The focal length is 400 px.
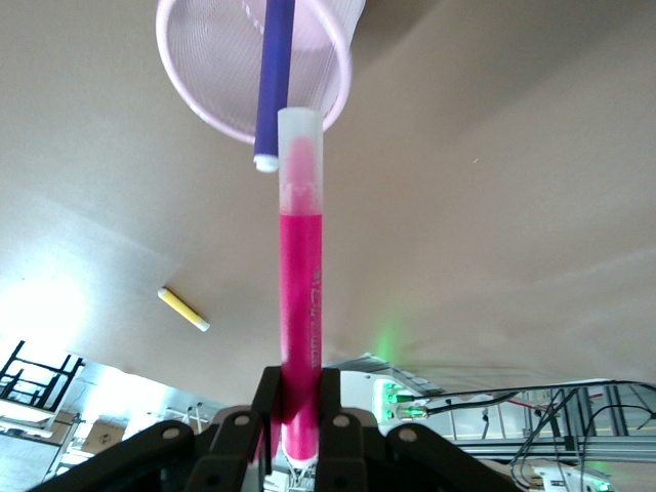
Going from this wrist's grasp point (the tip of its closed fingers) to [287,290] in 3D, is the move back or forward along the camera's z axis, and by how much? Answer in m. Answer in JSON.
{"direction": "back", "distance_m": 0.034}

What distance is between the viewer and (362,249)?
445mm

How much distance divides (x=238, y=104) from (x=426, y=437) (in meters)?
0.185

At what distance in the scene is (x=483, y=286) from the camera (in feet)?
1.527

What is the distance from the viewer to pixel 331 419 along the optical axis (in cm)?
11.8

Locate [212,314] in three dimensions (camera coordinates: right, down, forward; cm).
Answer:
(-19.9, 11.2, 66.8)

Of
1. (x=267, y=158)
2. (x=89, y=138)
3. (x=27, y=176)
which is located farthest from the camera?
(x=27, y=176)

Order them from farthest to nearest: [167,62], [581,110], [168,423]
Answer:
[581,110]
[167,62]
[168,423]

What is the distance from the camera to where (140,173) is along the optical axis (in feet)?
1.317

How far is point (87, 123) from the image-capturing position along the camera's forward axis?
0.356m

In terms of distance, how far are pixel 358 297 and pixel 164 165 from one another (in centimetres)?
29.2

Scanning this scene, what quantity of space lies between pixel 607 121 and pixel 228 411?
0.995ft

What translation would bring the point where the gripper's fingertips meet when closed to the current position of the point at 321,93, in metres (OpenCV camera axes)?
(0.006, -0.142, 0.048)

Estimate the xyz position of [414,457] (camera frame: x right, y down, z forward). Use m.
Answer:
(0.021, 0.054, 0.101)

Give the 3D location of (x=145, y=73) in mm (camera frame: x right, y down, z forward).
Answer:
(-143, -135, 304)

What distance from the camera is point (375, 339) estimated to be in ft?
2.118

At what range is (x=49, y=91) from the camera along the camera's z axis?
334mm

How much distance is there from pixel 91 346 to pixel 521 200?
40.12 inches

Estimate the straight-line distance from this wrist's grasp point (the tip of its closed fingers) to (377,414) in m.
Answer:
0.636

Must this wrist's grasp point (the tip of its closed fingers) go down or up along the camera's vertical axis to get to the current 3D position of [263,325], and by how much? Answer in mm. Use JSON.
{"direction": "down", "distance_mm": 72}

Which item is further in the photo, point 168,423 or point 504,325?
point 504,325

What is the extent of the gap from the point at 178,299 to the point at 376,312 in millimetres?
318

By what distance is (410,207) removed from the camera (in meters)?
0.377

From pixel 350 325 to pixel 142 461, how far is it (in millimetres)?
527

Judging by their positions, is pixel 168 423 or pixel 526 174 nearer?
pixel 168 423

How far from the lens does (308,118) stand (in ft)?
0.378

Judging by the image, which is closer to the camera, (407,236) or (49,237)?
(407,236)
